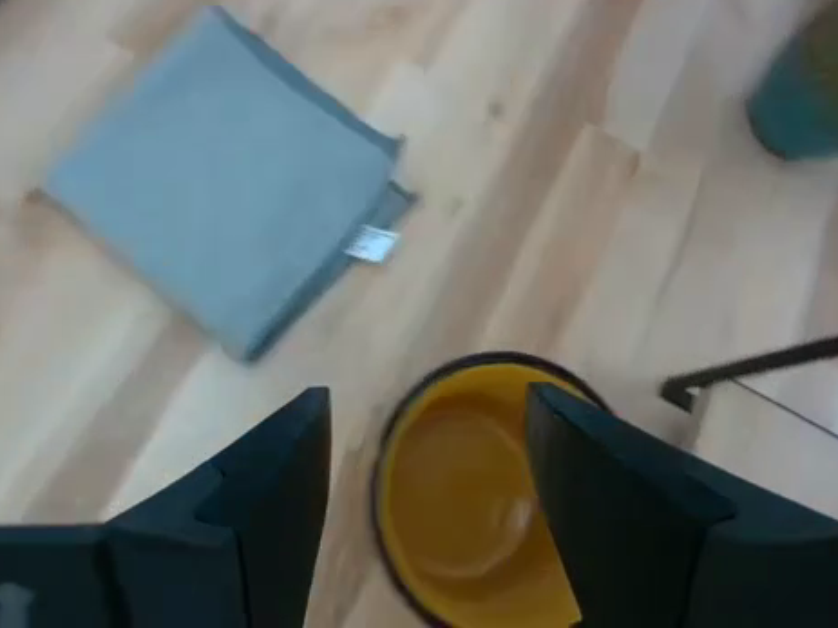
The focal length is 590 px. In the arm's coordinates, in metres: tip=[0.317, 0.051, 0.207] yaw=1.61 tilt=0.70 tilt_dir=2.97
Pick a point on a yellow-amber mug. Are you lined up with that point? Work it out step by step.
Yellow-amber mug: at (460, 522)
Spot straight below the gripper: (321, 476)
Gap right in the picture ≈ 0.074 m
Gap up in the picture ≈ -0.024 m
Picture right, in the arm's axes = (cos(yaw), sin(yaw)) = (cos(1.61), sin(1.61)) = (-0.039, 0.999)
Picture up, in the arm's axes = (-sin(yaw), cos(yaw)) = (-0.999, -0.039)
Move = gap right × picture right + gap up × picture up = 0.074 × (-0.039, 0.999) + (-0.024) × (-0.999, -0.039) = (0.021, 0.075) m
Target = tip + move = (0.317, 0.051) + (0.021, 0.075) = (0.338, 0.126) m
Length of the move = √(0.021² + 0.075²) = 0.078 m
Lined up (within 0.02 m)? 0.078 ≥ 0.02, so no
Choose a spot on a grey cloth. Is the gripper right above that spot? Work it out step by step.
Grey cloth: at (223, 176)
Spot straight below the gripper: (321, 476)
Gap right in the picture ≈ -0.062 m
Gap up in the picture ≈ 0.161 m
Picture right, in the arm's axes = (cos(yaw), sin(yaw)) = (cos(1.61), sin(1.61)) = (-0.039, 0.999)
Picture up, in the arm's axes = (-sin(yaw), cos(yaw)) = (-0.999, -0.039)
Move = gap right × picture right + gap up × picture up = -0.062 × (-0.039, 0.999) + 0.161 × (-0.999, -0.039) = (-0.158, -0.068) m
Target = tip + move = (0.317, 0.051) + (-0.158, -0.068) = (0.159, -0.017) m
Length of the move = √((-0.158)² + (-0.068)²) = 0.172 m
Lined up (within 0.02 m)? 0.172 ≥ 0.02, so no
